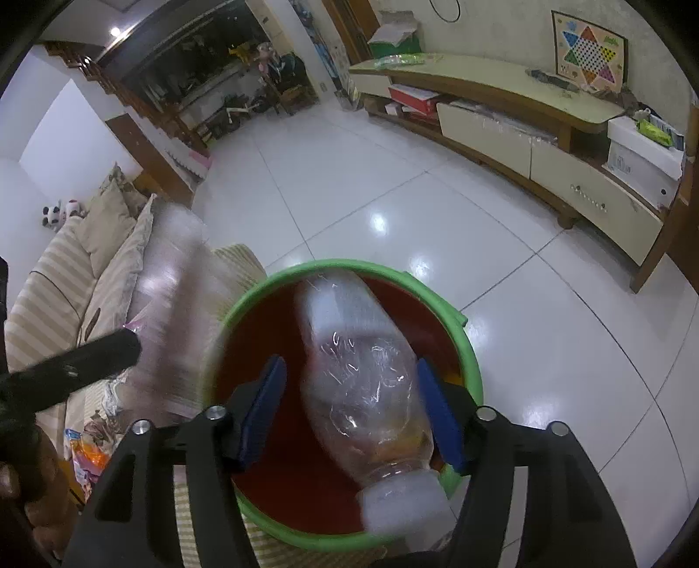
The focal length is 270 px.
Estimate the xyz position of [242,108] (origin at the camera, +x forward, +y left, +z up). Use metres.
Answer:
(3.173, 1.665, 2.877)

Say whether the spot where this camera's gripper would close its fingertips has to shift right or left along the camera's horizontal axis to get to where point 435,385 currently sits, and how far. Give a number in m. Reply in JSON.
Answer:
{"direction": "right", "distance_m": 0.033}

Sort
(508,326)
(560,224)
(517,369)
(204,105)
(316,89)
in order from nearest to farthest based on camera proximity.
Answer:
(517,369), (508,326), (560,224), (316,89), (204,105)

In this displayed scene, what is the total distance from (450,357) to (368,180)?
1116mm

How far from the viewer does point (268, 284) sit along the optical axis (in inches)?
9.97

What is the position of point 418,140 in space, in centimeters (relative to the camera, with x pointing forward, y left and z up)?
(120.8, -35.8, 80.7)

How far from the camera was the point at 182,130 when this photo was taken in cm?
250.4

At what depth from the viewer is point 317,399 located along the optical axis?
12.5 cm

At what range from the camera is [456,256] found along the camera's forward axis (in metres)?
0.77

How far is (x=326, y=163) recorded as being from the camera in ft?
4.58

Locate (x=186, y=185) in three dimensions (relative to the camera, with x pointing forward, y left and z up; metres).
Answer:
(2.078, 1.573, 1.053)

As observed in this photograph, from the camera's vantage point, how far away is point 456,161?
101.6 cm

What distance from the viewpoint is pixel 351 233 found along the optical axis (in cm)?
99.1

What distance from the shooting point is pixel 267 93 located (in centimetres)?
281.2

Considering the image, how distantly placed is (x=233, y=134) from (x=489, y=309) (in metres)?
4.12

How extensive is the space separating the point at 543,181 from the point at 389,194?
23.98 inches

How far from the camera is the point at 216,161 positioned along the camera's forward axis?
2.58 metres

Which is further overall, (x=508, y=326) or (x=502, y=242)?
(x=502, y=242)

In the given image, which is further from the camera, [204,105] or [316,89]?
[204,105]

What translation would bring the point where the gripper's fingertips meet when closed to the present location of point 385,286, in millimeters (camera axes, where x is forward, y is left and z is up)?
(107, -30, 44)

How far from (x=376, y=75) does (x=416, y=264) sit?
1.12m

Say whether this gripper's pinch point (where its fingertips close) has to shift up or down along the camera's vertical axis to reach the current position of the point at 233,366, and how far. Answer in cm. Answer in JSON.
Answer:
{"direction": "down", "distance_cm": 3.8}

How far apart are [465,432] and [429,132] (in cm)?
136.6

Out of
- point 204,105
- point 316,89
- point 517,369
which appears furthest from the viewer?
point 204,105

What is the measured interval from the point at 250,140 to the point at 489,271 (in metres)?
2.81

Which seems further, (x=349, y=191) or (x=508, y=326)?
(x=349, y=191)

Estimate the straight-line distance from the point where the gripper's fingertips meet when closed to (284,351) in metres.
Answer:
0.19
